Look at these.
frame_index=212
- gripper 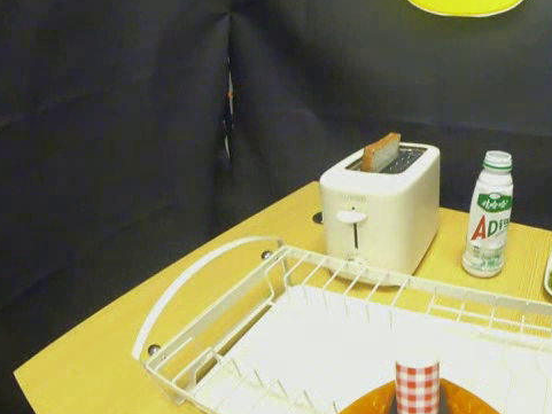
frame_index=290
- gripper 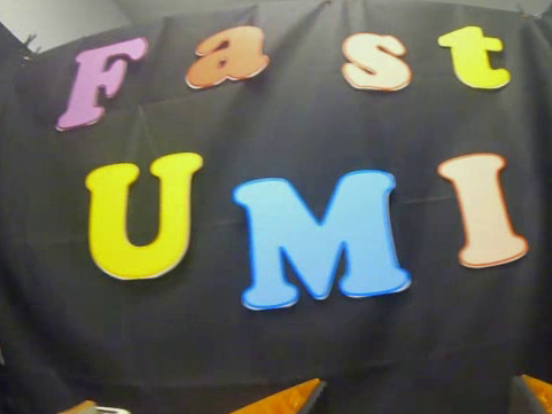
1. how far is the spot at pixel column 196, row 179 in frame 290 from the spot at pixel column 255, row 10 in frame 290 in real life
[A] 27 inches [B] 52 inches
[A]
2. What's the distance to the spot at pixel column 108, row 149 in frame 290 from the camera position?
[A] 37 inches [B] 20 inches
[A]
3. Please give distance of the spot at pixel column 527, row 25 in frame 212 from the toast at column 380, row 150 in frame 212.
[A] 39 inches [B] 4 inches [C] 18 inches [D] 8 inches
[C]
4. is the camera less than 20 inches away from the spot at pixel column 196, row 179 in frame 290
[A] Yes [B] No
[B]
